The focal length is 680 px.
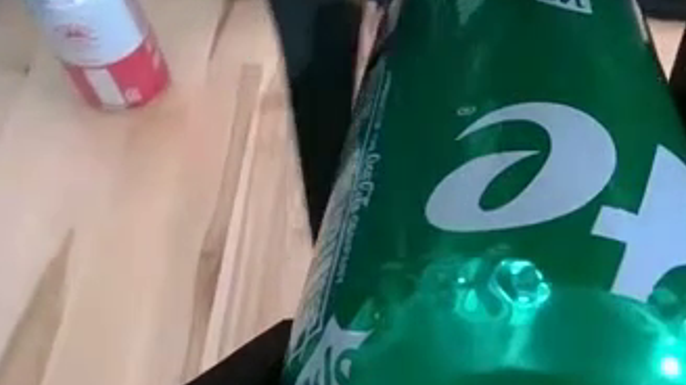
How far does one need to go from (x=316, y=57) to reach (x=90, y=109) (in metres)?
0.46

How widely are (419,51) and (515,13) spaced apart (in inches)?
0.68

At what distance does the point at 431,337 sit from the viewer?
0.07 meters

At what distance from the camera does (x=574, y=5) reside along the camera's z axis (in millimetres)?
113

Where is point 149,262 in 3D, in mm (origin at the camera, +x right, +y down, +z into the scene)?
(-128, 49, 490)

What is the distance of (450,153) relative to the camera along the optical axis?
0.292 ft

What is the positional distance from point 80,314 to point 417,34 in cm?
41.4

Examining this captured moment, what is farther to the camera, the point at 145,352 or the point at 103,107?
the point at 103,107

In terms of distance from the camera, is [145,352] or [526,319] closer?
[526,319]

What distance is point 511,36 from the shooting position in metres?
0.11

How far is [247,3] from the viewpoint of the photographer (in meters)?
0.60

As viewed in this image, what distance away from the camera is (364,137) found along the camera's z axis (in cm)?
10.7

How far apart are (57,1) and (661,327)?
18.23 inches

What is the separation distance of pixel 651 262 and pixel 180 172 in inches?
18.72

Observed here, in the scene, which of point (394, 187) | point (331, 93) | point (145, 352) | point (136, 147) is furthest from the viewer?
point (136, 147)

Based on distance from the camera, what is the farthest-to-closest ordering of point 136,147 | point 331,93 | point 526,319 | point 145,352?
point 136,147, point 145,352, point 331,93, point 526,319

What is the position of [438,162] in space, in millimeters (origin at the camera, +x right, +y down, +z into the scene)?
(13, -4, 89)

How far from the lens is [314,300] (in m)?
0.09

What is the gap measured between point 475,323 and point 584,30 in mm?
60

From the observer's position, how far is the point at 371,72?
126 millimetres

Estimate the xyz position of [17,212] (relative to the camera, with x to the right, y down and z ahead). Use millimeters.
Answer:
(-221, 15, 517)

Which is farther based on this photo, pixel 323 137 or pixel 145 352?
pixel 145 352

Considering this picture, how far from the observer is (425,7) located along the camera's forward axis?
124mm
